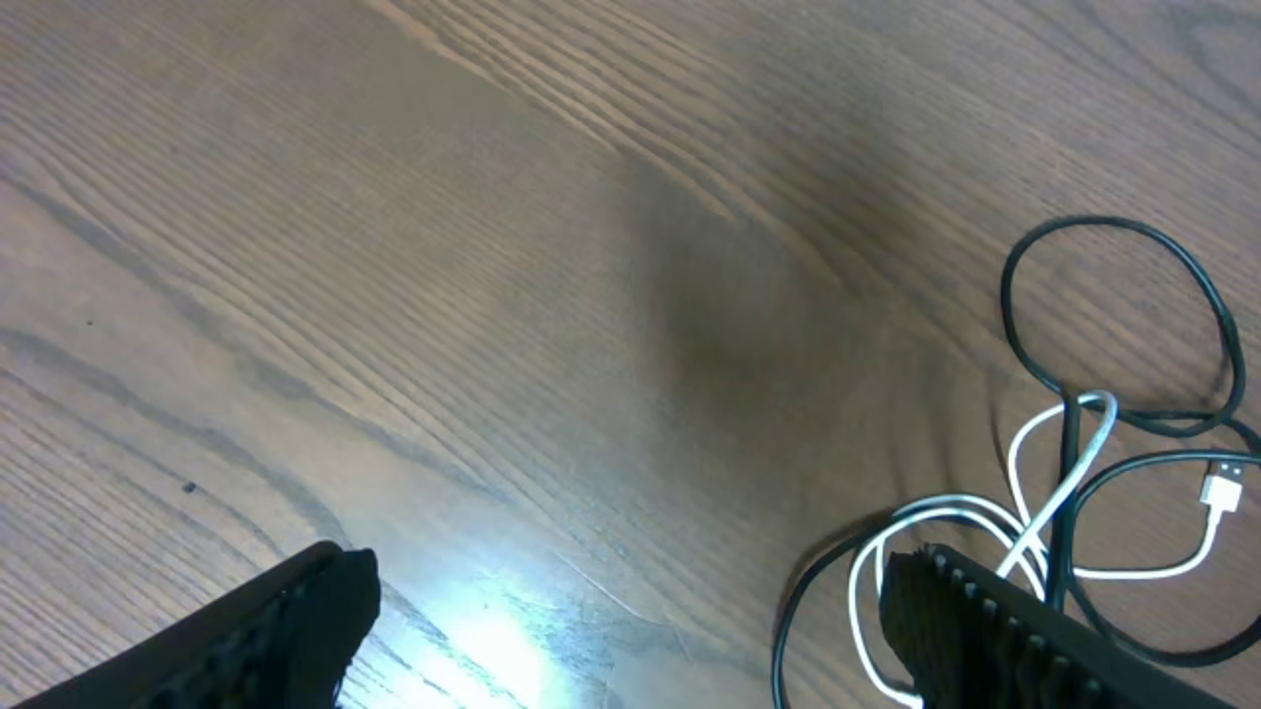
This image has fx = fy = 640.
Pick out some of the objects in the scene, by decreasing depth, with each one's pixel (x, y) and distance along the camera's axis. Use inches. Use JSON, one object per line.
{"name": "black cable", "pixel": [1177, 424], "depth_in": 12.5}
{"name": "white USB cable", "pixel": [1220, 493], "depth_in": 12.2}
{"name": "black cable", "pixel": [856, 540], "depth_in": 12.0}
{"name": "black cable", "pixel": [1059, 556], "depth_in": 11.9}

